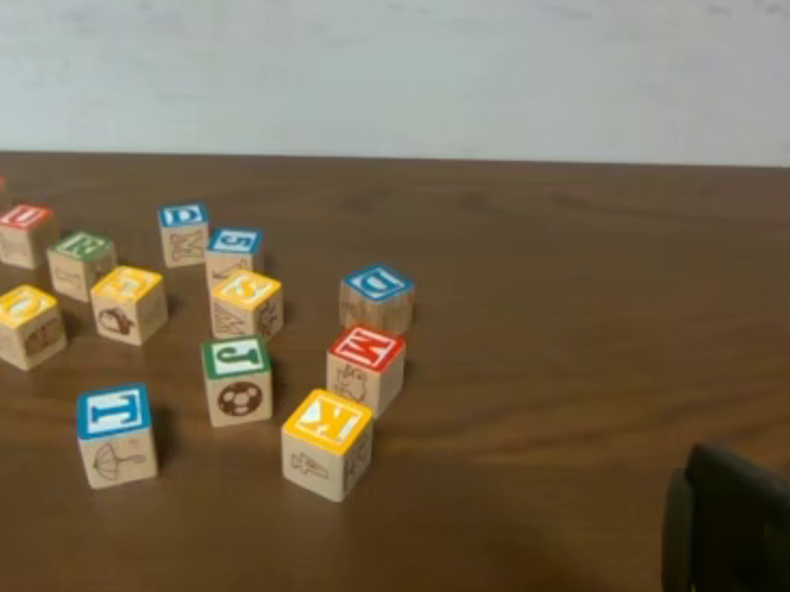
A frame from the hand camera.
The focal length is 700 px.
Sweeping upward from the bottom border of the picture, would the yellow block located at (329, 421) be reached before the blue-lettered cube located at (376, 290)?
yes

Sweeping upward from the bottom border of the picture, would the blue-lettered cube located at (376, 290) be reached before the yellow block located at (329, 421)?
no

